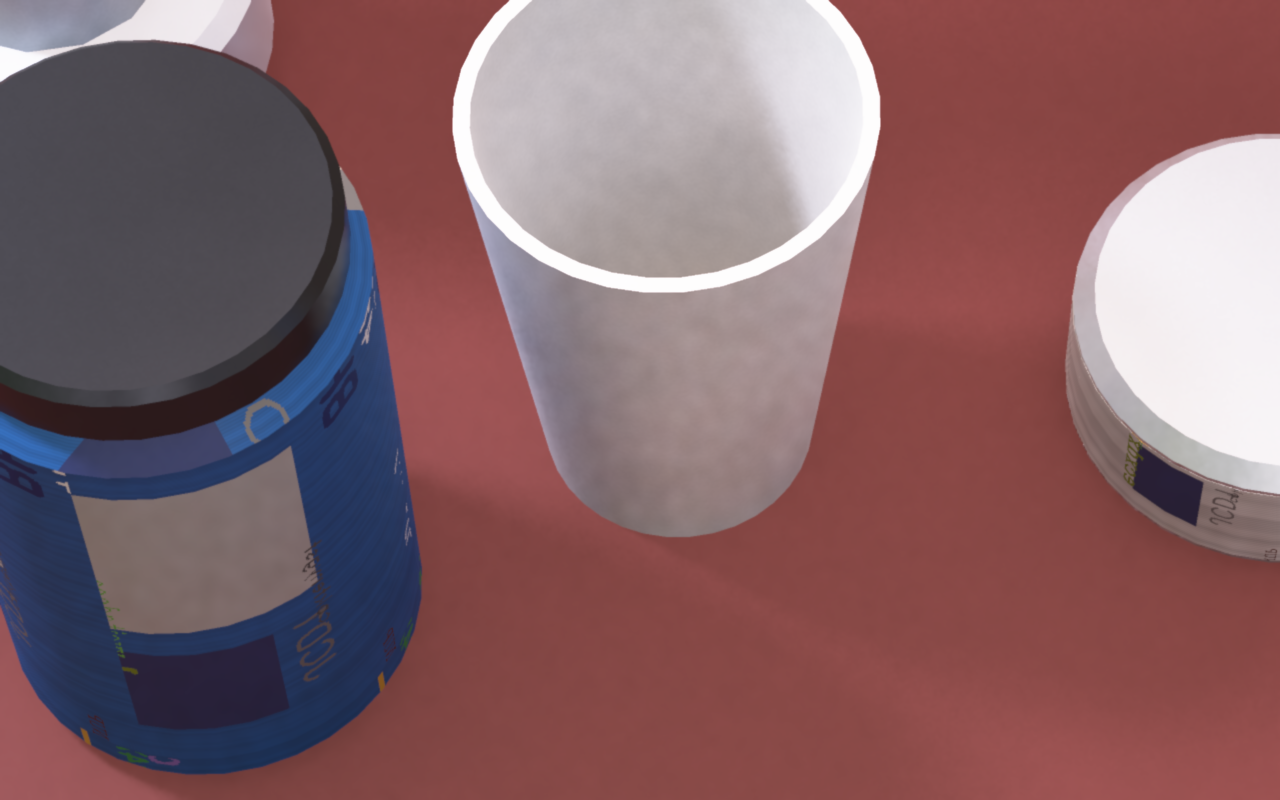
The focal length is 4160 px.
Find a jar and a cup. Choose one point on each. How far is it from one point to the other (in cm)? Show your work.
Jar: pixel (193, 413), depth: about 70.1 cm
Cup: pixel (670, 193), depth: about 83.0 cm
Gap across the image: about 9.2 cm
Depth gap = 83.0 - 70.1 = 12.9 cm
Distance = sqrt(gap across the image^2 + depth gap^2) = sqrt(9.2^2 + 12.9^2) = 15.8 cm
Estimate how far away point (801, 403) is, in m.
0.807
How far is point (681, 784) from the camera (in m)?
0.808
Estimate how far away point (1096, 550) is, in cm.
83.2
